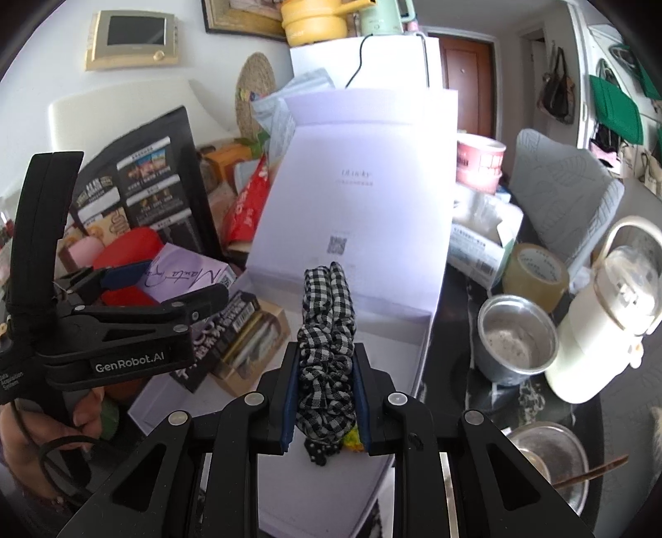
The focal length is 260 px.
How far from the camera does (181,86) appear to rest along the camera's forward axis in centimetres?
37.7

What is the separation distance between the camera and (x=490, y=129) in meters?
2.498

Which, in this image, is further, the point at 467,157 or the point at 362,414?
the point at 467,157

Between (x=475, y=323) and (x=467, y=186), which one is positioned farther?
(x=467, y=186)

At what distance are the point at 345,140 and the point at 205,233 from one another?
223mm

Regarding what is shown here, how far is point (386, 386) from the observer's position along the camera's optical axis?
3.34 inches

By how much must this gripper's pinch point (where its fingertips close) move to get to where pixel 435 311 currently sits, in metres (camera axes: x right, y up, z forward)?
(0.101, 0.010, 0.091)

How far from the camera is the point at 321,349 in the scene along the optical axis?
0.355ft

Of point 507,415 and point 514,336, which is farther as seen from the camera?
point 514,336

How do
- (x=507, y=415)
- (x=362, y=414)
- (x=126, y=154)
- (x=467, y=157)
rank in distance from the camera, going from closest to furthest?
(x=362, y=414) → (x=507, y=415) → (x=126, y=154) → (x=467, y=157)

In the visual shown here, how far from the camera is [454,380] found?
0.223 metres

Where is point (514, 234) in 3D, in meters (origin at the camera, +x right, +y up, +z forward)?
(0.246, 0.063, 0.261)

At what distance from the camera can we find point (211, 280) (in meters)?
0.162

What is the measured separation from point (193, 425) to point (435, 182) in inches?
11.06

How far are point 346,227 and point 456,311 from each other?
17.2 centimetres

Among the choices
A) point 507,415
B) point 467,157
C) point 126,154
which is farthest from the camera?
point 467,157

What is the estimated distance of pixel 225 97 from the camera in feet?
1.690

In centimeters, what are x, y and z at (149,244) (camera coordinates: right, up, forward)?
(-18.6, 4.0, 22.2)

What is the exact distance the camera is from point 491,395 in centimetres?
20.0

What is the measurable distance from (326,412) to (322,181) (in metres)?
0.258

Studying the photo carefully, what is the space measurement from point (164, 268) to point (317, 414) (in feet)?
0.547

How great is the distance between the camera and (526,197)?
0.487 meters

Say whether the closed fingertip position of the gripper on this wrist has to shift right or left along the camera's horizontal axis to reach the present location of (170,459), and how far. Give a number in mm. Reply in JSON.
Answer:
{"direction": "left", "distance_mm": 41}

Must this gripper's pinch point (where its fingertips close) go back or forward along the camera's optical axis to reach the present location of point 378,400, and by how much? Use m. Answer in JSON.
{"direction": "back", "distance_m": 0.053}

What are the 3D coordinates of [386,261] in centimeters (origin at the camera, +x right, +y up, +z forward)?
(6.0, 2.1, 24.4)

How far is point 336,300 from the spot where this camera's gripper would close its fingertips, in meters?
0.028

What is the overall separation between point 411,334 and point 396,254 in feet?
0.274
